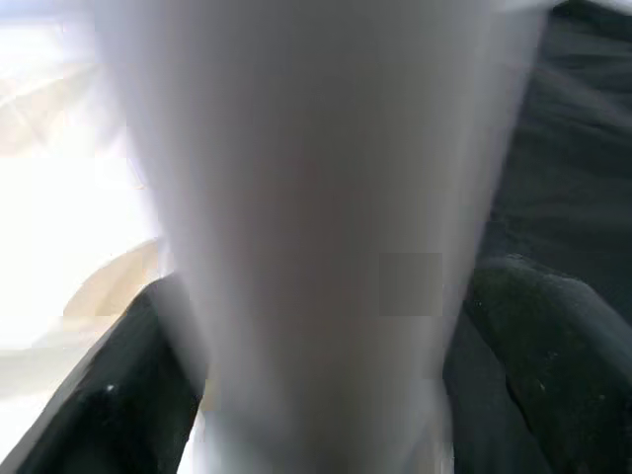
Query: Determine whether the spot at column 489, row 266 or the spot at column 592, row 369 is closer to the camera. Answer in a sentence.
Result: In the depth comparison of the spot at column 489, row 266 and the spot at column 592, row 369, the closer one is the spot at column 592, row 369.
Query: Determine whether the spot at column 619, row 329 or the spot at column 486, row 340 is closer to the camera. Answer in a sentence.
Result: In the depth comparison of the spot at column 619, row 329 and the spot at column 486, row 340, the closer one is the spot at column 619, row 329.
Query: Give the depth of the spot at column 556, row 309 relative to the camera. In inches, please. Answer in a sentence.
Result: Relative to the camera, the spot at column 556, row 309 sits at a depth of 2.8 inches.
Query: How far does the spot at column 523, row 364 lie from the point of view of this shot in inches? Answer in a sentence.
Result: Measured from the camera, the spot at column 523, row 364 is 2.9 inches away.
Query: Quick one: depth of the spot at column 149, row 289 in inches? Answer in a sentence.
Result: The camera sees the spot at column 149, row 289 at a depth of 3.1 inches.
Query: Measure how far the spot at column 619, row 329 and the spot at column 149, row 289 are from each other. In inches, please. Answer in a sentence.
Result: The spot at column 619, row 329 and the spot at column 149, row 289 sit about 3.3 inches from each other.
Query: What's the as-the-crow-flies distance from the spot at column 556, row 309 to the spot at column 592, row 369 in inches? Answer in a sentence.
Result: The distance from the spot at column 556, row 309 to the spot at column 592, row 369 is 0.4 inches.
